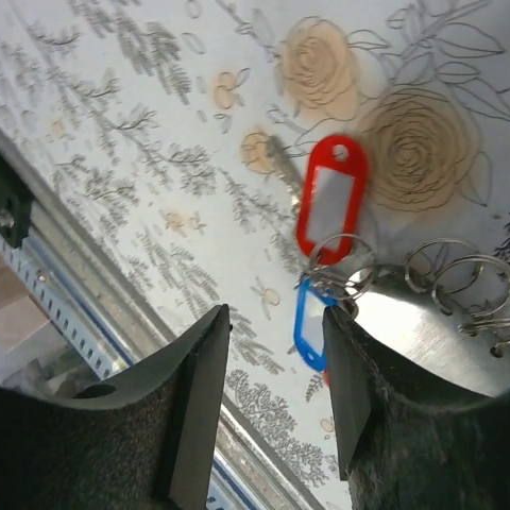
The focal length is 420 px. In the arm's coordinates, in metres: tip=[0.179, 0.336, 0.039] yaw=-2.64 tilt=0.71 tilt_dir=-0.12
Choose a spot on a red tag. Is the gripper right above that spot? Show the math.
Red tag: pixel (337, 153)
Spot straight below the gripper: (313, 281)
Offset right in the image: about 0.006 m
Offset up in the image: about 0.053 m
Image right, in the arm's axes = (cos(yaw), sin(yaw)) = (cos(-2.64), sin(-2.64)) = (-0.877, -0.481)
Image up, in the arm's axes = (-sin(yaw), cos(yaw)) = (0.481, -0.877)
Move = offset right * image right + offset up * image up = 0.006 * (-0.877, -0.481) + 0.053 * (0.481, -0.877) = (0.020, -0.049) m
Goal = tip + move = (0.179, 0.336) + (0.020, -0.049) = (0.199, 0.287) m
Distance to move = sqrt(0.020^2 + (-0.049)^2) = 0.053 m
Lined up (within 0.02 m)? 0.053 >= 0.02, so no
